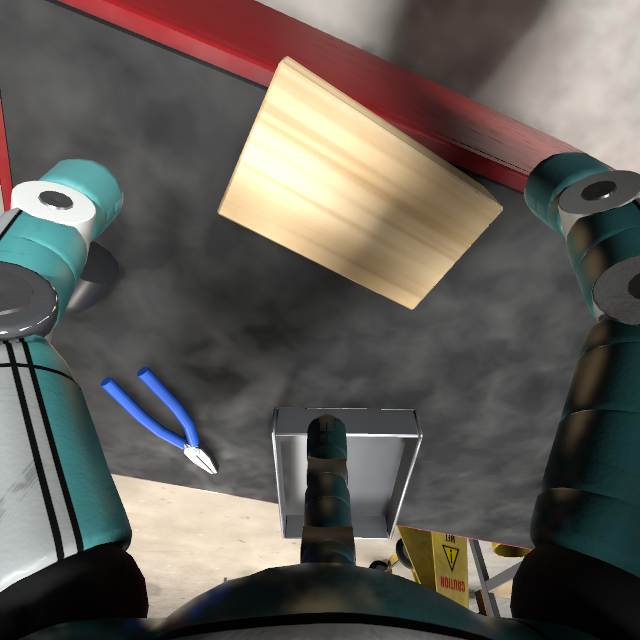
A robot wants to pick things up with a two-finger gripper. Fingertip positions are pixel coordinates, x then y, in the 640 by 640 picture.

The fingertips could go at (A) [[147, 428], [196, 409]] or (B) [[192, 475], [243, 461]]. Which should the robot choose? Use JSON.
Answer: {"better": "A", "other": "off_balance"}

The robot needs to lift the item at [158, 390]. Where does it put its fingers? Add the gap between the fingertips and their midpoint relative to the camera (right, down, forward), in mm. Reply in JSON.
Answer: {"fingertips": [[149, 435], [207, 413]], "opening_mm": 82, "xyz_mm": [-155, 114, 423]}

